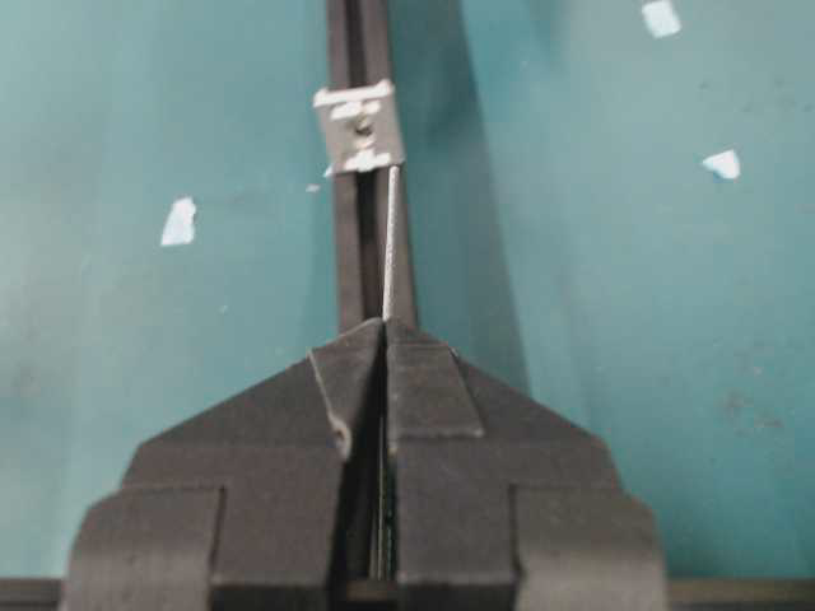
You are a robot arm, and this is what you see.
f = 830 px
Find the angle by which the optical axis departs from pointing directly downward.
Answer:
About 33 degrees
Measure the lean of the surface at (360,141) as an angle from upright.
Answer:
About 4 degrees
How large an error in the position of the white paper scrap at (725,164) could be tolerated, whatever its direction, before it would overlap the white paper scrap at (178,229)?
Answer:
About 0.169m
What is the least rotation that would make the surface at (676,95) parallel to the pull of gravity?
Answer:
About 90 degrees
